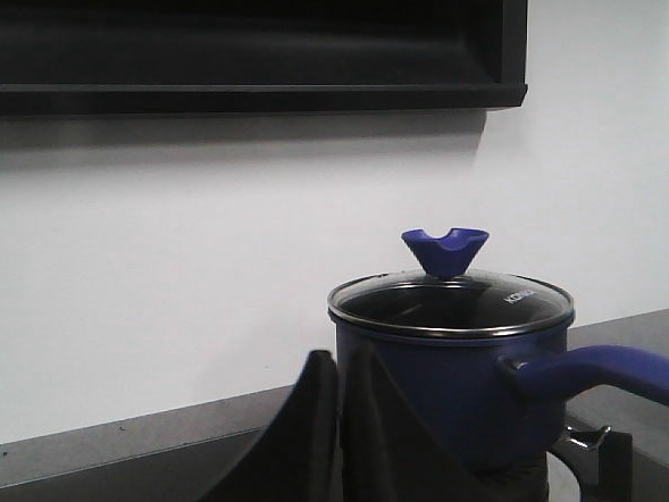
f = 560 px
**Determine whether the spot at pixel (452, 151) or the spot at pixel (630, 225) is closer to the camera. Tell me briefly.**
Should be the spot at pixel (452, 151).

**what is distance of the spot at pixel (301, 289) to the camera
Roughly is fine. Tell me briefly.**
Its depth is about 630 mm.

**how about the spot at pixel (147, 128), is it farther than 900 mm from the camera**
No.

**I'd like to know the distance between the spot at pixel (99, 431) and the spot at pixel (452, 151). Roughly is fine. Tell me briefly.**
Just about 487 mm.

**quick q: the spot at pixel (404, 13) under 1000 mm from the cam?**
Yes.

